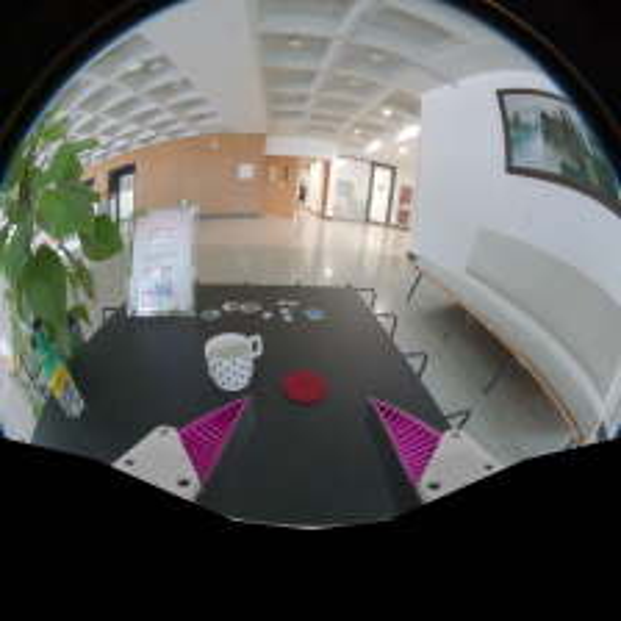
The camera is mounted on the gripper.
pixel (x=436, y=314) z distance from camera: 1.79 m
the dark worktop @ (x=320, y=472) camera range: 0.30 m
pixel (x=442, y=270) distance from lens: 1.58 m
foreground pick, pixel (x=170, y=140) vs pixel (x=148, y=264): Pixel (x=148, y=264)
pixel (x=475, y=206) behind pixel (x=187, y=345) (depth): 1.43 m
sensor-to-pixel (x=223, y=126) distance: 5.05 m
